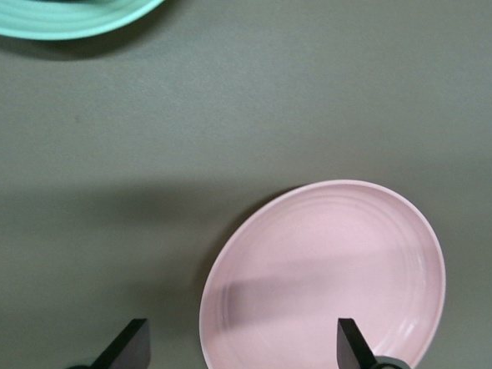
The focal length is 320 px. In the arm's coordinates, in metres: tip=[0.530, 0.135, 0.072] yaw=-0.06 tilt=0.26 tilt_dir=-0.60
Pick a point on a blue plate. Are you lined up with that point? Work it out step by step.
Blue plate: pixel (40, 20)
Going straight down, the gripper lands at: (228, 272)
Offset right in the picture ≈ -0.096 m
Offset up in the picture ≈ 0.160 m
Picture right, in the arm's axes = (cos(yaw), sin(yaw)) = (cos(-0.06), sin(-0.06)) = (0.998, -0.060)
Picture up, in the arm's axes = (-sin(yaw), cos(yaw)) = (0.060, 0.998)
Move = offset right · picture right + offset up · picture up = -0.096 · (0.998, -0.060) + 0.160 · (0.060, 0.998) = (-0.086, 0.165) m
New position = tip + move = (0.530, 0.135) + (-0.086, 0.165) = (0.444, 0.300) m
Distance to move = √((-0.086)² + 0.165²) = 0.186 m
Lined up (within 0.02 m)? 0.186 ≥ 0.02, so no
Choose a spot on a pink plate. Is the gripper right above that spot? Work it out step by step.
Pink plate: pixel (334, 250)
Going straight down, the gripper lands at: (228, 272)
Offset right in the picture ≈ 0.087 m
Offset up in the picture ≈ 0.003 m
Picture right, in the arm's axes = (cos(yaw), sin(yaw)) = (cos(-0.06), sin(-0.06)) = (0.998, -0.060)
Picture up, in the arm's axes = (-sin(yaw), cos(yaw)) = (0.060, 0.998)
Move = offset right · picture right + offset up · picture up = 0.087 · (0.998, -0.060) + 0.003 · (0.060, 0.998) = (0.087, -0.002) m
New position = tip + move = (0.530, 0.135) + (0.087, -0.002) = (0.617, 0.133) m
Distance to move = √(0.087² + (-0.002)²) = 0.087 m
Lined up (within 0.02 m)? 0.087 ≥ 0.02, so no
